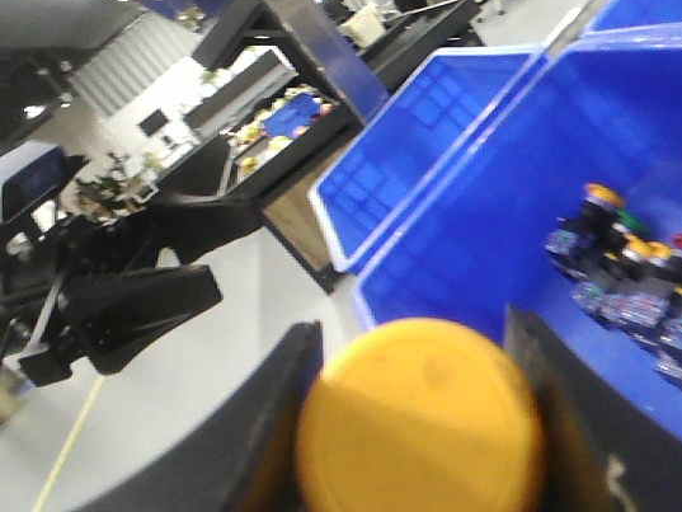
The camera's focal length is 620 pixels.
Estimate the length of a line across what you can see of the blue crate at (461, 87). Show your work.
Real size ~ 32.1 cm
Edge pixels: (326, 240), (496, 48)
Size in the image = sqrt((496 - 326)**2 + (240 - 48)**2) = 256 px
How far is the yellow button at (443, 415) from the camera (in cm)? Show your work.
Real size ~ 3.4 cm
Edge pixels: (301, 415), (539, 415)
Size in the image = 539 - 301 = 238 px
Distance from the camera = focal length * real size / size in the image = 620 * 3.4 / 238 = 8.9 cm
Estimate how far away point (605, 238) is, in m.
0.564
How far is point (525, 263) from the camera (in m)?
0.628
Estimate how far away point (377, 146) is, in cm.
103.9
